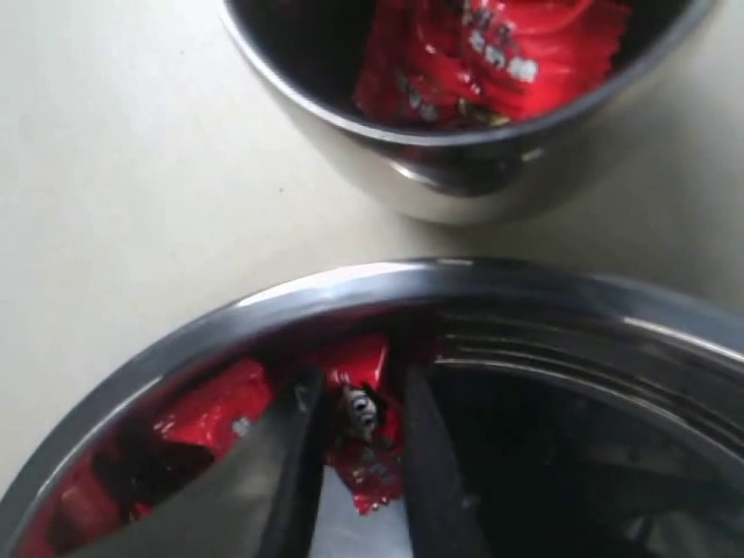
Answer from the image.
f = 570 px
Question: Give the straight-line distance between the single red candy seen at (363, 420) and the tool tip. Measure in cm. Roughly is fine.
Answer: The fingertips are 1cm from the single red candy seen at (363, 420).

